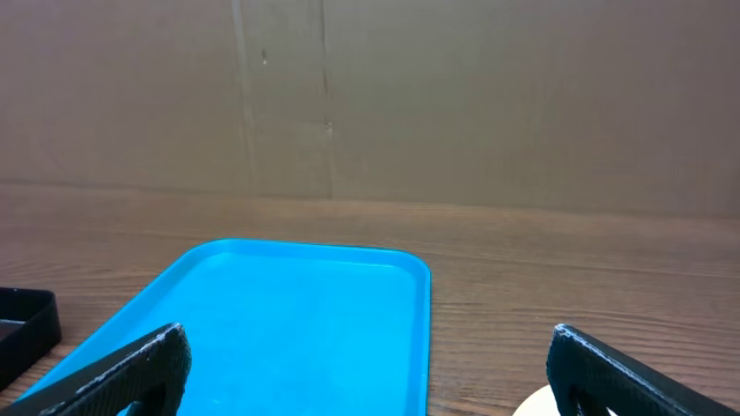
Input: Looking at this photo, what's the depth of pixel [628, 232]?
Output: 524 millimetres
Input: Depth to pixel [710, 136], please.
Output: 519 millimetres
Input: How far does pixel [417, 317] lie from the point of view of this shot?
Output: 368 millimetres
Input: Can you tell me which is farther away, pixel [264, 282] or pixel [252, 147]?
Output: pixel [252, 147]
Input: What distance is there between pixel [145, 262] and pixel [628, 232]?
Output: 656 millimetres
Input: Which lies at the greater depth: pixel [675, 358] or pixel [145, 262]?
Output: pixel [145, 262]
